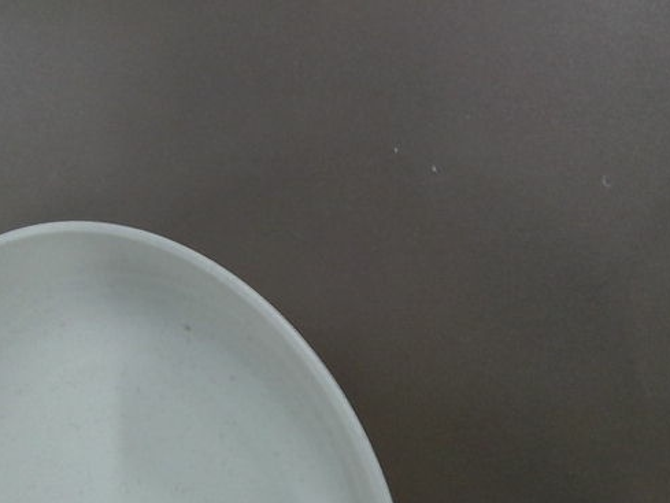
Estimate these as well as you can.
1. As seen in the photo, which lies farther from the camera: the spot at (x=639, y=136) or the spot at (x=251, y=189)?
The spot at (x=251, y=189)
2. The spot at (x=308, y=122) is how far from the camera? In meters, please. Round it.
0.22 m
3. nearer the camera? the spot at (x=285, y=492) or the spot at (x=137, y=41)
The spot at (x=285, y=492)
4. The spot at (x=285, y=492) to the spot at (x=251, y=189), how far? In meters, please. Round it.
0.10 m
